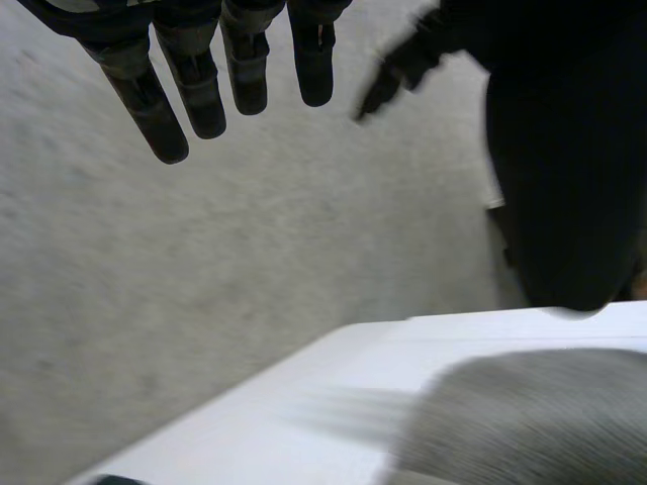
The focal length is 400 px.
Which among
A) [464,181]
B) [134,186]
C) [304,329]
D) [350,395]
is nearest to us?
[350,395]

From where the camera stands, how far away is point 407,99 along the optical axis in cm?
130.8

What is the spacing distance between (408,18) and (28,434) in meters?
1.556

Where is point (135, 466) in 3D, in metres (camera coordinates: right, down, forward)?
(-0.234, 0.273, 0.487)

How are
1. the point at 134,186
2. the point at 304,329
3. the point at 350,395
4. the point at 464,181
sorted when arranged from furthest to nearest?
the point at 464,181 > the point at 304,329 > the point at 134,186 > the point at 350,395

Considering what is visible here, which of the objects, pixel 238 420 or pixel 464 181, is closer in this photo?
pixel 238 420

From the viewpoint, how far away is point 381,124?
1169 mm

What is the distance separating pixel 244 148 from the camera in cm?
79.9

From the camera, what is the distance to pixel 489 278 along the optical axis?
4.980ft

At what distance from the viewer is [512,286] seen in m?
1.674

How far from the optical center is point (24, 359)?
19.39 inches

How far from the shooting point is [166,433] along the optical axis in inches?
22.26

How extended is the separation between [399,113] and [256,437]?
1069 mm

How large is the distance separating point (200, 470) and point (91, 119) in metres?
0.519

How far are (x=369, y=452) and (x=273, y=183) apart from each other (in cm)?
59.0

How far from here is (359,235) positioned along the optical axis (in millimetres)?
1005

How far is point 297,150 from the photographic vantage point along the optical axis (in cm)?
90.7

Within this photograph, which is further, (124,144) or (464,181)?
(464,181)

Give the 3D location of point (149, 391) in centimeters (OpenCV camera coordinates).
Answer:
(-26.2, 21.8, 58.9)

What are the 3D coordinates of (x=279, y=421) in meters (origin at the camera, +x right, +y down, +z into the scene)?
(-0.056, 0.218, 0.488)

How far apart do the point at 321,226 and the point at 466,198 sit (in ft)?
2.628

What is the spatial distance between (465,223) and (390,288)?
1.809 feet

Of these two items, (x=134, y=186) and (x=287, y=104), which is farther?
(x=287, y=104)
